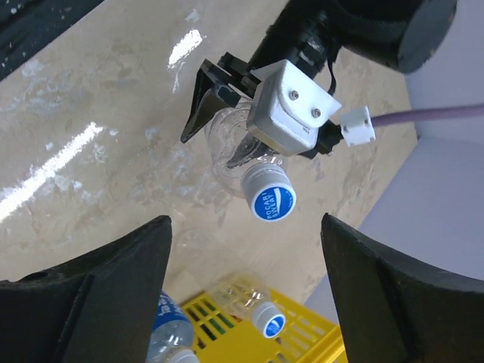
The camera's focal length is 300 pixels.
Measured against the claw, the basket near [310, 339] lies right.
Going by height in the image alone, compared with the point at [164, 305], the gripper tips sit higher.
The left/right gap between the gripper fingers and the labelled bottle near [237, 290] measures 1.1 cm left.
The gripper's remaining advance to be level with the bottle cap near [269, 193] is 3.2 cm.
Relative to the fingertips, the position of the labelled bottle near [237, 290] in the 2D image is lower.
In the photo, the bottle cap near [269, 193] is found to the right of the gripper.
